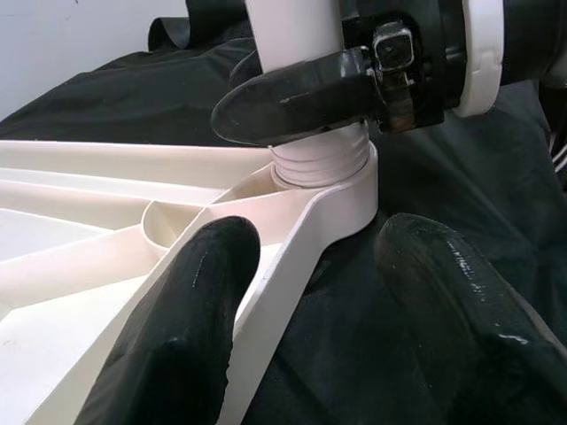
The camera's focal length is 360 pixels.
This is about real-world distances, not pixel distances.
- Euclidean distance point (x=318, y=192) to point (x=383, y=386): 0.08 metres.
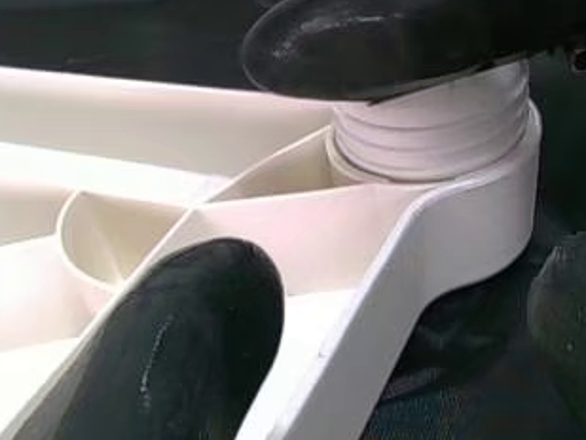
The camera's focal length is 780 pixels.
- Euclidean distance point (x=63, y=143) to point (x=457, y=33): 0.15 metres.
